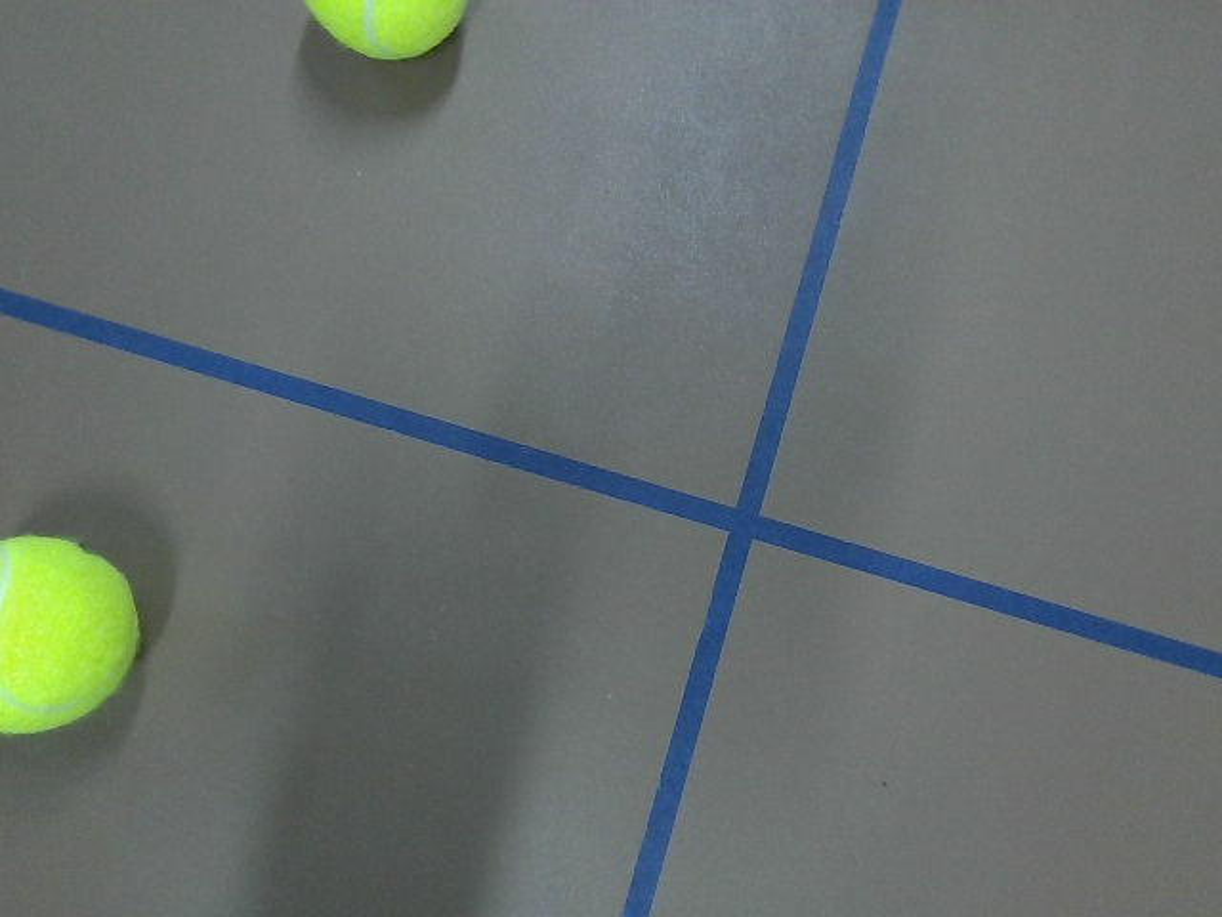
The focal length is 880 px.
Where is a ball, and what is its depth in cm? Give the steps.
Location: (69, 629)
Opposite edges: (69, 541), (69, 721)
Apparent size = 721 - 541 = 180 px
Physical size ~ 6.2 cm
Depth = focal length * physical size / apparent size = 880 * 6.2 / 180 = 30.3 cm
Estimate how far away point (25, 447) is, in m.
0.35
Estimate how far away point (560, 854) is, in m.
0.34
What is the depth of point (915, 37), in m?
0.40
